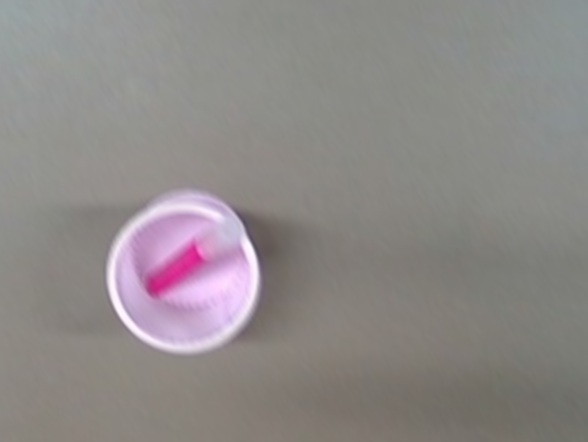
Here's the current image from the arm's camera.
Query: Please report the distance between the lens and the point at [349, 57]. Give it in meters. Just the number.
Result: 0.60
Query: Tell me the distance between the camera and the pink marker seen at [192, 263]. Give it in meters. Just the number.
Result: 0.56
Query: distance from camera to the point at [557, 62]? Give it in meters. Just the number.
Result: 0.62
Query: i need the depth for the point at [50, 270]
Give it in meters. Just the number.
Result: 0.61
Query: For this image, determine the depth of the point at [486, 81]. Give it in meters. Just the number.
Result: 0.61
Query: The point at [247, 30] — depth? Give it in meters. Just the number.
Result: 0.60
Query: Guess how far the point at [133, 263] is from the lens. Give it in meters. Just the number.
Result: 0.59
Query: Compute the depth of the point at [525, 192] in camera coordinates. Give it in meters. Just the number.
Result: 0.63
